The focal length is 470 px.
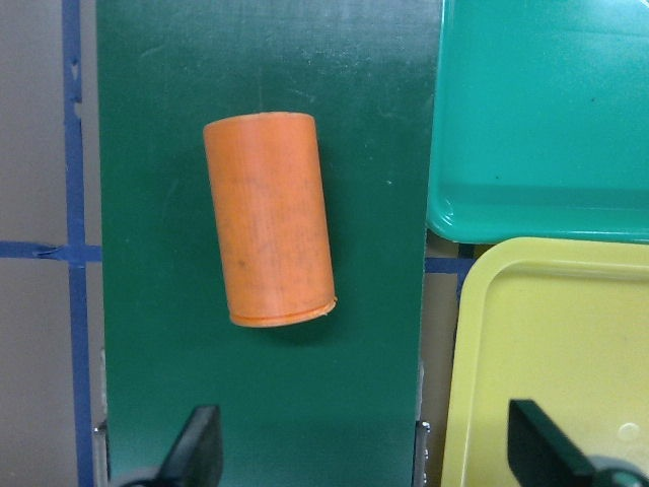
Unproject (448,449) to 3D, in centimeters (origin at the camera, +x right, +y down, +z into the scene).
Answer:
(7.3, 12.3, 28.2)

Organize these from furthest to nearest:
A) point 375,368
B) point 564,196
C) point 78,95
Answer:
point 564,196 → point 78,95 → point 375,368

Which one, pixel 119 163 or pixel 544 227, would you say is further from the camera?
pixel 544 227

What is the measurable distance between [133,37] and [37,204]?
134mm

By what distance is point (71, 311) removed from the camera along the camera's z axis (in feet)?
0.94

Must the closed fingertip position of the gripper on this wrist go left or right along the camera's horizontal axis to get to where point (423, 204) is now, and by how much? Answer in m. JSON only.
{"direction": "right", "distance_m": 0.033}

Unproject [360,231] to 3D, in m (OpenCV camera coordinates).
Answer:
(0.016, -0.005, 0.220)

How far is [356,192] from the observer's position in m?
0.22

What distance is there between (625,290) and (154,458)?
296mm

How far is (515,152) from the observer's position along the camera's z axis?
0.947ft

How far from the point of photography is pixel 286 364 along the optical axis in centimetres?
22.6

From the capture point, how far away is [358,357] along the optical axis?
22.7 centimetres

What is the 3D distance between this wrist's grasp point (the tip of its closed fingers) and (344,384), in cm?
6.9

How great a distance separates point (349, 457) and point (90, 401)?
0.558 ft

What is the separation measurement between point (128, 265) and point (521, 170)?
0.755 ft

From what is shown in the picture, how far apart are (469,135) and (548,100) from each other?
53mm

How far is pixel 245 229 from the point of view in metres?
0.18

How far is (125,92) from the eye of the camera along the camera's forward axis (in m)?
0.20

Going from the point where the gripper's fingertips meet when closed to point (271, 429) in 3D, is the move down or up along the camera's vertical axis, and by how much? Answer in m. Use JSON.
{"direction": "down", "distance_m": 0.033}

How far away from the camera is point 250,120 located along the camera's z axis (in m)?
0.17

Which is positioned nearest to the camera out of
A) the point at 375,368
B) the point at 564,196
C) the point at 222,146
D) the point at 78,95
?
the point at 222,146

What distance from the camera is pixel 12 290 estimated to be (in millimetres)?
283

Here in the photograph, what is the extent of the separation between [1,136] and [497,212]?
0.29m

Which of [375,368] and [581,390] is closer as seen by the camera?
[375,368]

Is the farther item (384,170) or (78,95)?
(78,95)

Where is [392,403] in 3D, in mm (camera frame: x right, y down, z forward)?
(33, 78, 231)

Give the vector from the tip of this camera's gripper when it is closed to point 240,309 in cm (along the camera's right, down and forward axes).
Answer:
(-4.6, -3.1, 2.6)
